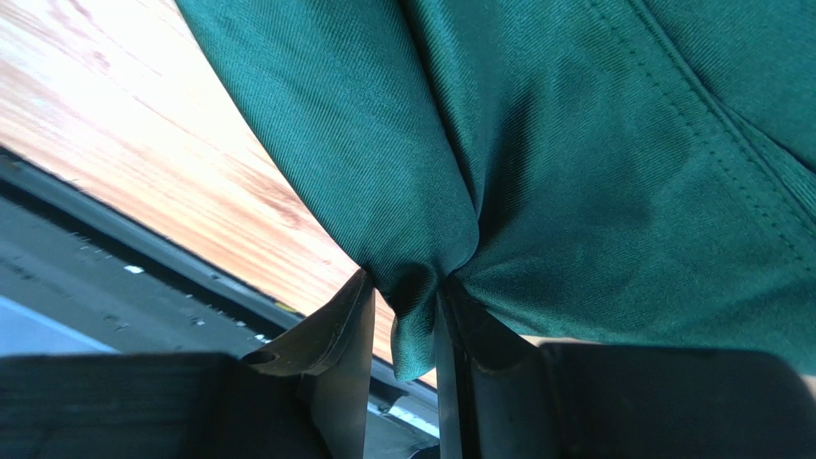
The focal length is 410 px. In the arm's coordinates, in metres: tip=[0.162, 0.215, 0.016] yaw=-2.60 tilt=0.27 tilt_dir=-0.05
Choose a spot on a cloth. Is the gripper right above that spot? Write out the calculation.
Cloth: pixel (548, 148)
Going straight down, the gripper lands at: (401, 275)
Gap right in the picture ~ 0.040 m
Gap up in the picture ~ 0.055 m
Picture right, in the arm's axes = (cos(yaw), sin(yaw)) = (cos(-2.60), sin(-2.60)) = (-0.857, -0.516)
Picture up, in the arm's axes = (-sin(yaw), cos(yaw)) = (0.516, -0.857)
Move = gap right * picture right + gap up * picture up = 0.040 * (-0.857, -0.516) + 0.055 * (0.516, -0.857) = (-0.006, -0.068) m
New position = tip + move = (0.162, 0.215) + (-0.006, -0.068) = (0.156, 0.147) m
Length of the move = sqrt((-0.006)**2 + (-0.068)**2) = 0.068 m
Lined up (within 0.02 m)? 0.068 >= 0.02, so no
